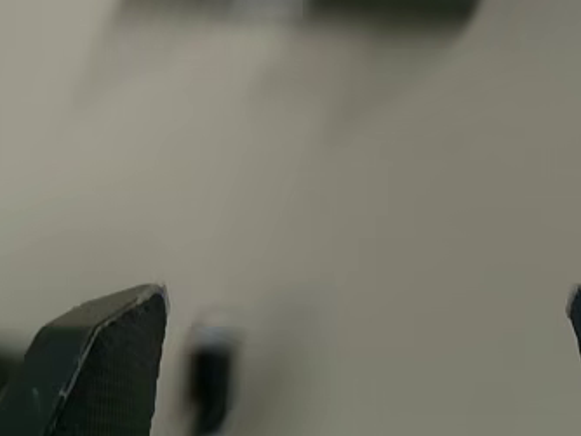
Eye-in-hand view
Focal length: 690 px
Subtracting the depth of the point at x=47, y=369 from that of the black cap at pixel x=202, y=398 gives 13.9 centimeters.
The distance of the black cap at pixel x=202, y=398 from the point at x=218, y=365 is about 1.1 centimeters.
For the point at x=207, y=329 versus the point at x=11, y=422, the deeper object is the point at x=207, y=329.
